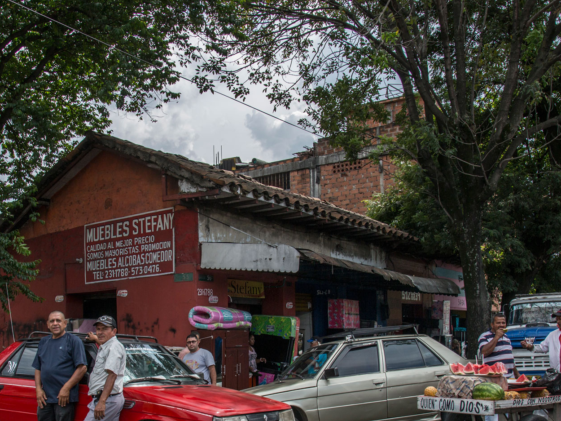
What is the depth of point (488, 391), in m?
6.06
